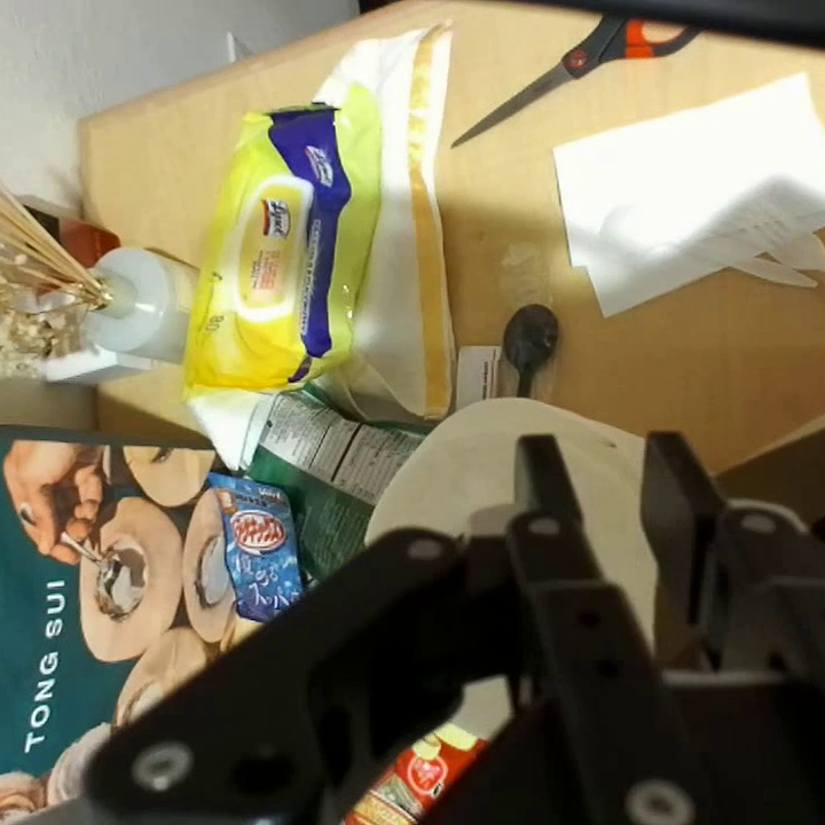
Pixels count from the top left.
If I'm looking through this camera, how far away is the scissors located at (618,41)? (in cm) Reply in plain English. The distance from the camera to the scissors located at (618,41) is 56.2 centimeters.
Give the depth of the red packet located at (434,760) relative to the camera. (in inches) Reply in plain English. From the lens, the red packet located at (434,760) is about 19.6 inches away.
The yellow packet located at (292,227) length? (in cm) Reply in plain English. The longest side of the yellow packet located at (292,227) is approximately 20.7 centimeters.
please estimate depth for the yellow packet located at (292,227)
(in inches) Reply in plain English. The depth of the yellow packet located at (292,227) is 23.4 inches.
